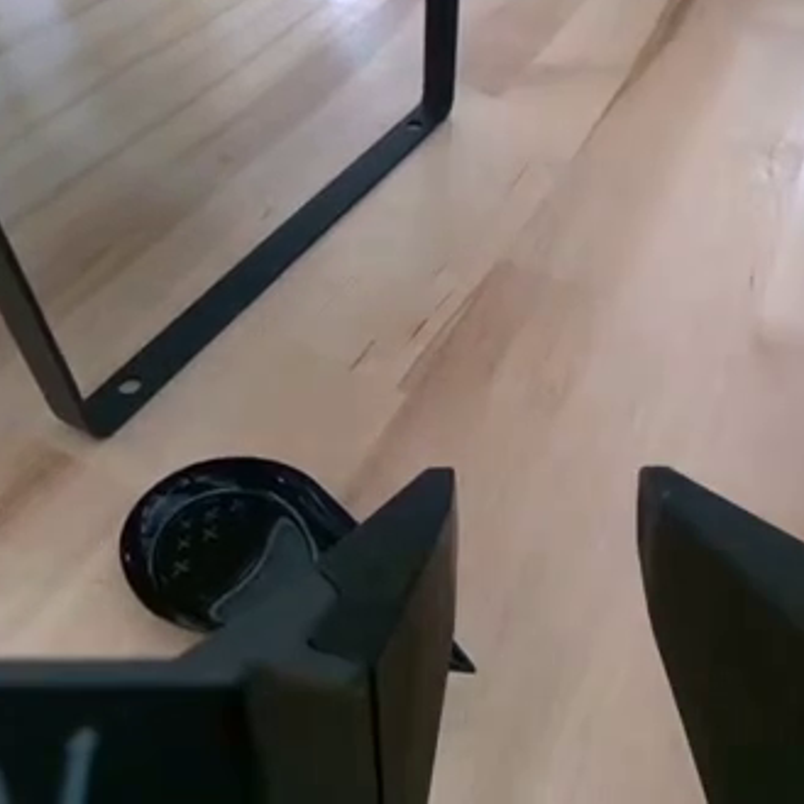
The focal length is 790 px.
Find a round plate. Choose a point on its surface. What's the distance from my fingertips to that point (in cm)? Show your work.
Where the fingertips would meet: pixel (553, 511), depth ≈ 11.0 cm
Round plate: pixel (218, 538), depth ≈ 20.1 cm
Forward = object depth − fingertip depth = 20.1 − 11.0 = 9.1 cm
Right of the fingertips ≈ -7.7 cm
Down from the fingertips ≈ 2.3 cm
Straight-line distance = √(forward² + right² + down²) = √(9.1² + (-7.7)² + 2.3²) = 12.1 cm
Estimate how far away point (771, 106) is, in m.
0.39
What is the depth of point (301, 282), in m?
0.28
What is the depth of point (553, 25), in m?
0.43
